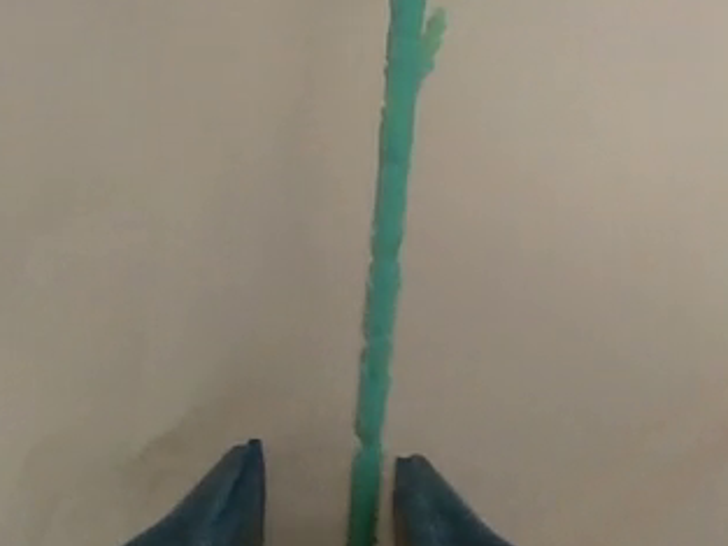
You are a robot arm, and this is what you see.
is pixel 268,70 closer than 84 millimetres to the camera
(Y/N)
N
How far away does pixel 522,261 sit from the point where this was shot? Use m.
Its depth is about 0.165 metres.
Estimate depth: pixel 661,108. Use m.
The depth is 0.175 metres.
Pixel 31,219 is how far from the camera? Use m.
0.149 metres from the camera.
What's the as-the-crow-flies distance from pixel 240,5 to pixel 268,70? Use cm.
It's about 1.2 centimetres.
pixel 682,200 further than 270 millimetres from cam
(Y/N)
N
